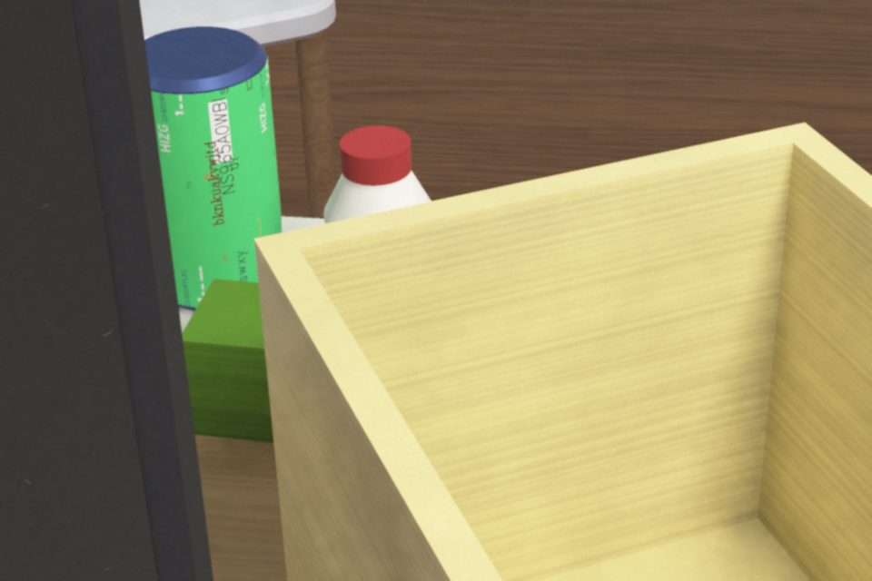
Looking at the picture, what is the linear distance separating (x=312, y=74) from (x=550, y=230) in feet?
3.323

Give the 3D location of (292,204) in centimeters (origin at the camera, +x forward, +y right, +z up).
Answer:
(216.2, -17.9, 10.7)

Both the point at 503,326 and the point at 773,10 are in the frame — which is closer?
the point at 503,326

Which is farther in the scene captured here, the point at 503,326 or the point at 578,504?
the point at 578,504

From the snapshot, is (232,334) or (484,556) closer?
(484,556)

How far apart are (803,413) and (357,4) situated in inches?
83.60

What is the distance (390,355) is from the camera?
580 millimetres

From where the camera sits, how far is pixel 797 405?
24.98 inches

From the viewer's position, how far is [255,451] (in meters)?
0.736

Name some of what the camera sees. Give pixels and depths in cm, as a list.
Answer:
- can [213, 152]: 78.1 cm

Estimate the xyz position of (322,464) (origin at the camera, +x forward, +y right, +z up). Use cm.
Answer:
(52.7, -3.5, -5.3)

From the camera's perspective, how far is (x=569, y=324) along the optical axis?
60.1cm

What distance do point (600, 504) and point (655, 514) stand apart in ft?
0.086

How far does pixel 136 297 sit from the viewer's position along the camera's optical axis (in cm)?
33.7

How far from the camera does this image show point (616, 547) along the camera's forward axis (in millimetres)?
665

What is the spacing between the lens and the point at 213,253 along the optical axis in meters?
0.808

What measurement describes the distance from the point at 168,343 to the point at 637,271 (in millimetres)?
285

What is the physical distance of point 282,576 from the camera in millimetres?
669
